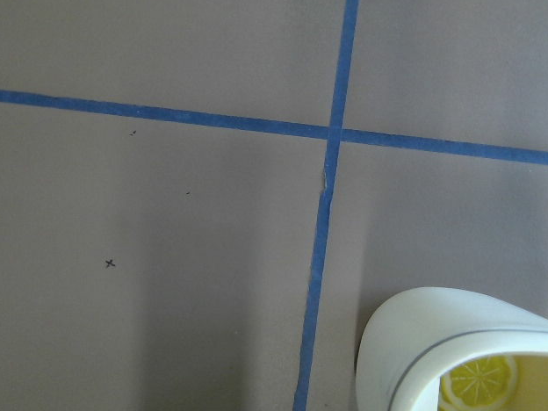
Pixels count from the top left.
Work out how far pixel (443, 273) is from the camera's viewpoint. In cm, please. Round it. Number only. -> 32
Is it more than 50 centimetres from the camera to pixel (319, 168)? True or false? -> false
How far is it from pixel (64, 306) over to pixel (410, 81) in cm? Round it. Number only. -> 33
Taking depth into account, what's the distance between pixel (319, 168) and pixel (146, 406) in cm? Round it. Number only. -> 24
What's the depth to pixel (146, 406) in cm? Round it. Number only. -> 33
